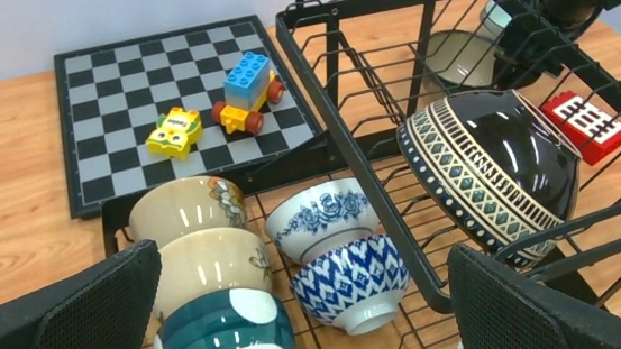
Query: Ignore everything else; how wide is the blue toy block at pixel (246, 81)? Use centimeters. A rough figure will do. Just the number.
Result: 5
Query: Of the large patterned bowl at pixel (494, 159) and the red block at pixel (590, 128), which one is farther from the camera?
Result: red block
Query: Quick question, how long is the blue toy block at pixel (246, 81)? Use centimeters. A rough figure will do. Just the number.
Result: 7
